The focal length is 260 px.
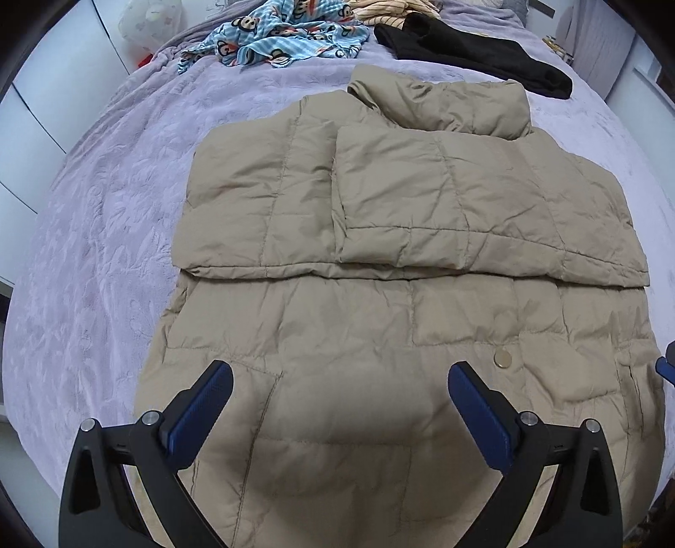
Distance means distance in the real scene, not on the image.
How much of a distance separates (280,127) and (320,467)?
0.920 ft

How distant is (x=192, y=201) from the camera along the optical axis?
0.205 m

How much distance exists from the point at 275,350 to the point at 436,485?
0.457ft

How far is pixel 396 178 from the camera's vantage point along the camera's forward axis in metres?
0.195

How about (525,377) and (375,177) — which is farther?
(375,177)

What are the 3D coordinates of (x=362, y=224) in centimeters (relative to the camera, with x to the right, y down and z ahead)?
(1.6, -4.6, 18.2)

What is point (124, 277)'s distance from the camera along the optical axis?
0.704 feet

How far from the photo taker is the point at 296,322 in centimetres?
17.6

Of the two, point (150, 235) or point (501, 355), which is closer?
point (501, 355)

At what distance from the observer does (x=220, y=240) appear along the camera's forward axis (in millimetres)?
183

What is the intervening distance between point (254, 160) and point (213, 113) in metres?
0.232

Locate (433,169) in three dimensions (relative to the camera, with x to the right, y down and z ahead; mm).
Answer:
(79, -101, 194)

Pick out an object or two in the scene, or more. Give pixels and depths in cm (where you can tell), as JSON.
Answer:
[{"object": "brass snap", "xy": [501, 358], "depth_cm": 15.7}, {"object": "blue monkey-print garment", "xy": [287, 38]}, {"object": "beige quilted puffer jacket", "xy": [379, 202], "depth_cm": 18.7}, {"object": "black garment", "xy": [472, 55]}, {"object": "lilac bedspread", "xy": [105, 210]}]

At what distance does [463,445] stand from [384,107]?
12.57 inches

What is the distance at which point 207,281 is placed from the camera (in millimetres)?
190

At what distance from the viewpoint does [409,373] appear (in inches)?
6.07

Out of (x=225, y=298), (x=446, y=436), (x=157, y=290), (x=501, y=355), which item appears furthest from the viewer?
(x=157, y=290)

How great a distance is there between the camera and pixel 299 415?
0.483 ft
